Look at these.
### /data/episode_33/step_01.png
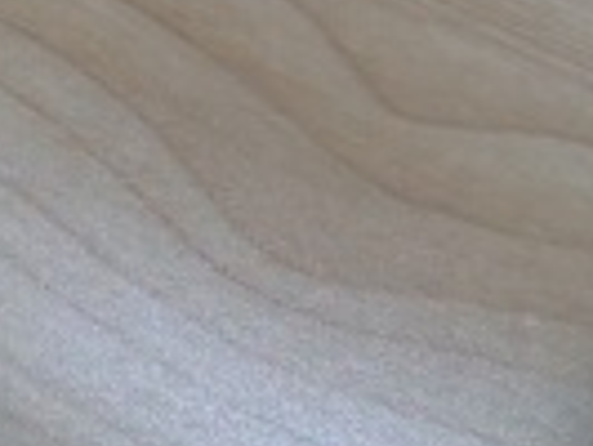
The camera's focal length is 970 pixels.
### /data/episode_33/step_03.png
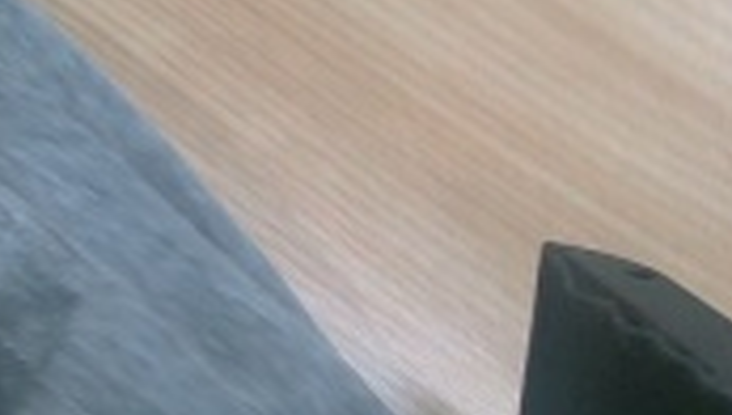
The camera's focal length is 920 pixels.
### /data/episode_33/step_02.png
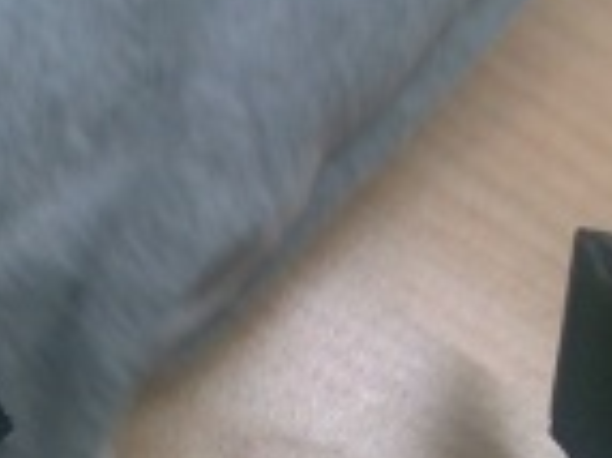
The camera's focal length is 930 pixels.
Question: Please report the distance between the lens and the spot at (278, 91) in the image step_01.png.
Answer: about 4.7 inches

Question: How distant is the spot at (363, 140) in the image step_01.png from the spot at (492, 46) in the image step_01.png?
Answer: about 0.9 inches

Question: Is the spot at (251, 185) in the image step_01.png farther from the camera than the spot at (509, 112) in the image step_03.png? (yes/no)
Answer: no

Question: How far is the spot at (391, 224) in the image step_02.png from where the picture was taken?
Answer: about 5.2 inches

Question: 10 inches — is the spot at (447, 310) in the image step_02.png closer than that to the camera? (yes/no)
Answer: yes

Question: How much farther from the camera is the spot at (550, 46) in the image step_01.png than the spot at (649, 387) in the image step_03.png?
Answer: 1.7 inches

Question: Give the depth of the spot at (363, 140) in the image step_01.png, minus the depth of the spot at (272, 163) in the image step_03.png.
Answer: -1.1 inches

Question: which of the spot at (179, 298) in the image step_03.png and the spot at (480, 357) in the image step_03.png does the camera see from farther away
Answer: the spot at (480, 357) in the image step_03.png

